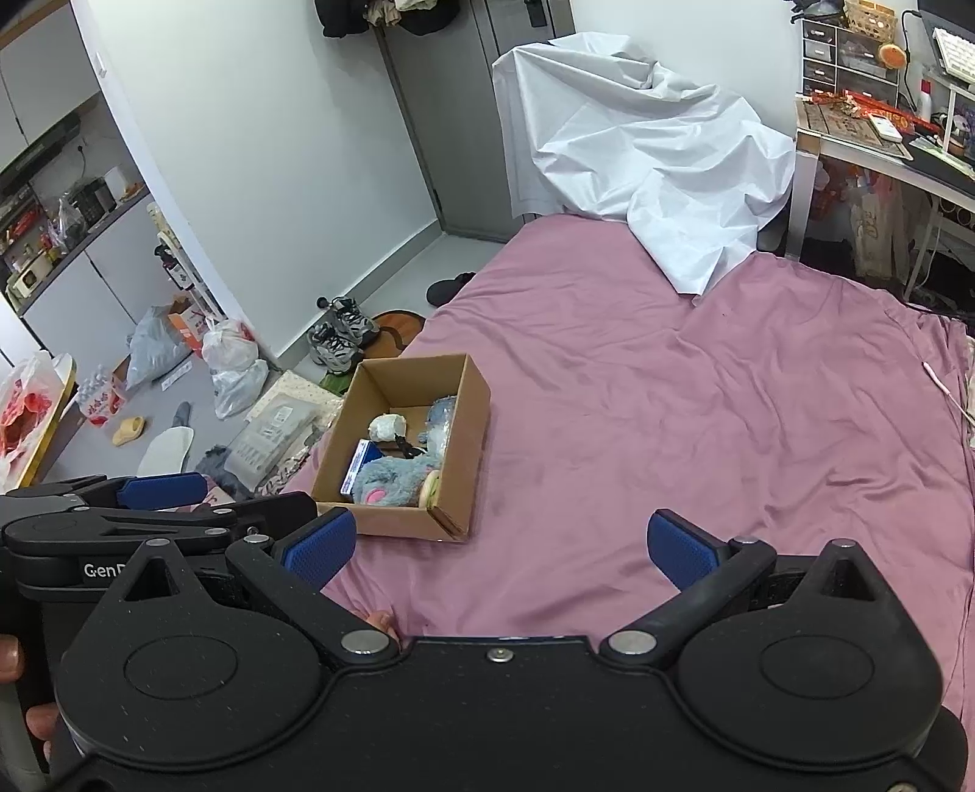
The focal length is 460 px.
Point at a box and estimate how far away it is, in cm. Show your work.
Position in the image: (404, 386)
Endpoints: (332, 430), (481, 456)
Size in pixels = sqrt((481 - 332)**2 + (456 - 430)**2) = 151 px
Real size ~ 18.0 cm
Distance = focal length * real size / size in pixels = 460 * 18.0 / 151 = 54.8 cm
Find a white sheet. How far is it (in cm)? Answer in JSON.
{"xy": [610, 136], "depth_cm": 82.4}
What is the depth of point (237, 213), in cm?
117.5
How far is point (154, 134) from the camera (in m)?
0.830
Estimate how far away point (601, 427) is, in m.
0.526
